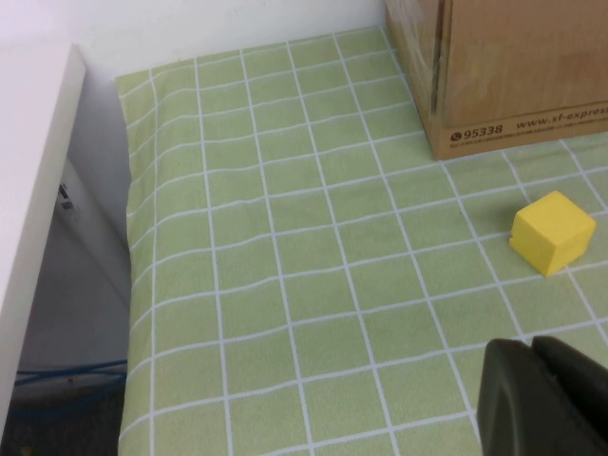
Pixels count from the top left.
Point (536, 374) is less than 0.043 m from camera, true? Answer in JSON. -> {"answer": false}
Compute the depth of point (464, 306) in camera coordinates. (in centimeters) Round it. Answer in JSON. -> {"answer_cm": 39}
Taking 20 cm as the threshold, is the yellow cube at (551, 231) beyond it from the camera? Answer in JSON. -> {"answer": true}
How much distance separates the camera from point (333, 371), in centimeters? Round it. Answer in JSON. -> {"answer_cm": 37}
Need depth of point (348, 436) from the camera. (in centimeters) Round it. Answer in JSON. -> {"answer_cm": 35}
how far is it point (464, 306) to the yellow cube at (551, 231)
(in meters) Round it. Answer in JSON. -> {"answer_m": 0.07}
